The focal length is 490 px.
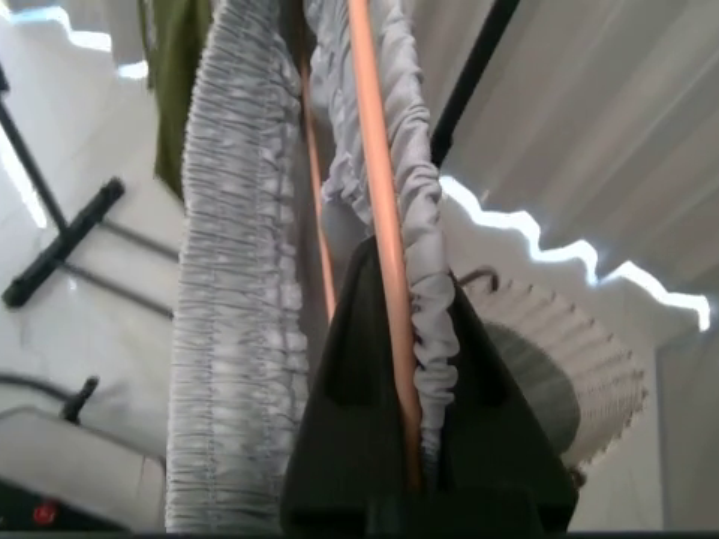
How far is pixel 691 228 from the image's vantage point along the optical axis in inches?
53.50

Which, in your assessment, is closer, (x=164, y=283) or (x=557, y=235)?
(x=164, y=283)

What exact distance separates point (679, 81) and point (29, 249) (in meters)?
1.567

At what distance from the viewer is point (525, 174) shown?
4.523ft

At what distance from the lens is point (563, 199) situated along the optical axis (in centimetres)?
139.8

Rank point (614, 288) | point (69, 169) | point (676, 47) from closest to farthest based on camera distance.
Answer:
point (676, 47) < point (69, 169) < point (614, 288)

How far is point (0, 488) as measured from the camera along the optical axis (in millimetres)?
697

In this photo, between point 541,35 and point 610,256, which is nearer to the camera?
point 541,35

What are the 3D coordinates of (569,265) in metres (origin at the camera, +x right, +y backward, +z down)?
(0.678, -1.551, -0.013)

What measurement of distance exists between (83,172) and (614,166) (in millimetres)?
1428

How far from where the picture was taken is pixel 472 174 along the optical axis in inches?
56.89

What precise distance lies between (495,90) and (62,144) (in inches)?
46.54

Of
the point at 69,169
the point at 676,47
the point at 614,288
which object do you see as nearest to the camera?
the point at 676,47

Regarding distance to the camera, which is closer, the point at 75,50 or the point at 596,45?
the point at 596,45

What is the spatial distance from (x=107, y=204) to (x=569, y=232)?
133.7cm

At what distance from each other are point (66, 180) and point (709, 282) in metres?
1.889

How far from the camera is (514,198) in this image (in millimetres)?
1457

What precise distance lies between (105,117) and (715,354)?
183.9 centimetres

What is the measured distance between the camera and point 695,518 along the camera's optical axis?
1084mm

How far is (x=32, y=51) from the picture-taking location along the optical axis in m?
1.451

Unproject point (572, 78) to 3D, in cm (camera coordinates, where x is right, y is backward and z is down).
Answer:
(50.1, -112.5, -44.8)

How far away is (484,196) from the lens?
1491mm

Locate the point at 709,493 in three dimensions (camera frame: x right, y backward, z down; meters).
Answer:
(0.801, -1.094, 0.513)
